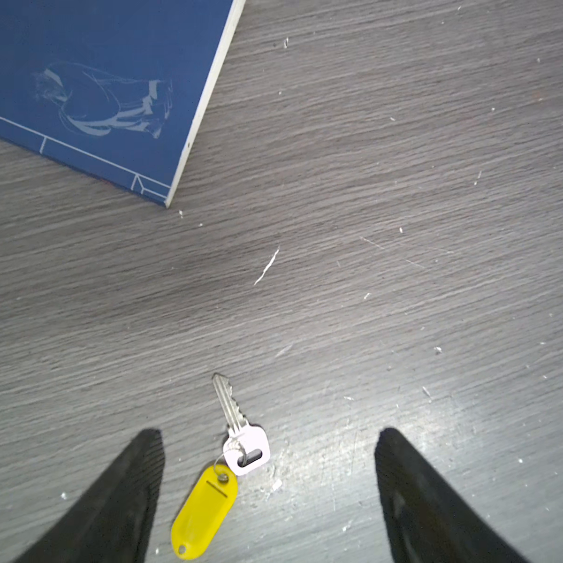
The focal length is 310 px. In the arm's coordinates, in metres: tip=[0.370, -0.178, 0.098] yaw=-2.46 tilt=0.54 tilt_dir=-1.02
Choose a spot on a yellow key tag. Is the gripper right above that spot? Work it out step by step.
Yellow key tag: at (209, 503)
Where the gripper would land: (250, 375)
Error right in the image ≈ -0.022 m
Error up in the image ≈ -0.064 m
Image right, in the arm's axes = (cos(yaw), sin(yaw)) = (cos(-2.46), sin(-2.46)) = (-0.777, -0.630)
Image up, in the arm's axes = (-sin(yaw), cos(yaw)) = (0.630, -0.777)
Move = error right × image right + error up × image up = -0.022 × (-0.777, -0.630) + (-0.064) × (0.630, -0.777) = (-0.023, 0.064) m
New position = tip + move = (0.370, -0.178) + (-0.023, 0.064) = (0.347, -0.114) m
Distance to move = √((-0.023)² + 0.064²) = 0.068 m
Lined up (within 0.02 m)? 0.068 ≥ 0.02, so no
